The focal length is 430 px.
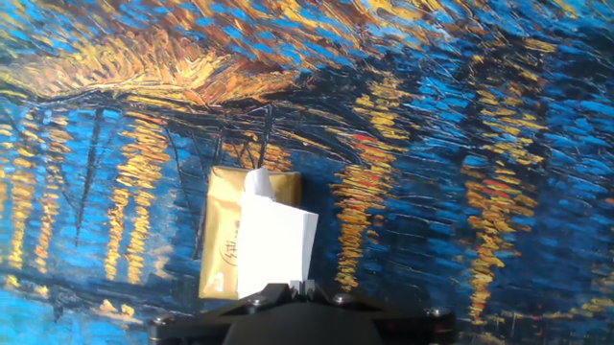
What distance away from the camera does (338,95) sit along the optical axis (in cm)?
47.6

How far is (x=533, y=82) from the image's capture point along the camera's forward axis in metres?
0.455

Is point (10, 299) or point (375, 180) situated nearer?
point (375, 180)

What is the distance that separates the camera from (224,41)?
0.490 meters

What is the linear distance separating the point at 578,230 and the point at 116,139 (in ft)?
1.679

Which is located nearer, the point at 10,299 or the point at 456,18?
the point at 456,18

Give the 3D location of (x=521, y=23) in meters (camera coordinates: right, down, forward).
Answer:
(0.222, -0.152, 0.456)

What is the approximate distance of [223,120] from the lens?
48.9 centimetres

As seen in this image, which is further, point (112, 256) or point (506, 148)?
point (112, 256)

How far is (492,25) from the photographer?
46.0cm

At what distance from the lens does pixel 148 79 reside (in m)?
0.499

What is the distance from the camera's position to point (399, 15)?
0.470 m

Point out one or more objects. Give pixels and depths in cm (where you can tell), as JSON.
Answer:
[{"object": "napkin", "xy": [275, 245]}, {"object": "pack", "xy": [228, 230], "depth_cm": 42.5}]

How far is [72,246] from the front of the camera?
1.665ft

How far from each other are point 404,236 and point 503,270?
10.7cm

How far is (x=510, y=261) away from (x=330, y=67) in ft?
0.922

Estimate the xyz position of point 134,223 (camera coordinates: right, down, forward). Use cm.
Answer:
(-20.1, 6.3, 49.9)

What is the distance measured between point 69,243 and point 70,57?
0.218 m
